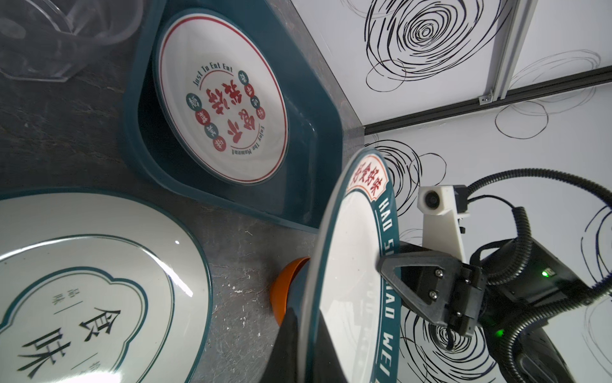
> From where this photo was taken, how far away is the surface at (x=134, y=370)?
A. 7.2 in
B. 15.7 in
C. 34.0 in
A.
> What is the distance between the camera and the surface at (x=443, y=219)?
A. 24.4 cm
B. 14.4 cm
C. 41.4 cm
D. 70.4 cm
A.
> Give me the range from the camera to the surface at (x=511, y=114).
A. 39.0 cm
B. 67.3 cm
B.
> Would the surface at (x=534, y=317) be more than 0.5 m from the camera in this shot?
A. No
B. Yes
A.
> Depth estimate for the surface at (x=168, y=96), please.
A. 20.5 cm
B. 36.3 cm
A.
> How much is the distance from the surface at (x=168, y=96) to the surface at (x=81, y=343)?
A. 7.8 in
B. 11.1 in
A.
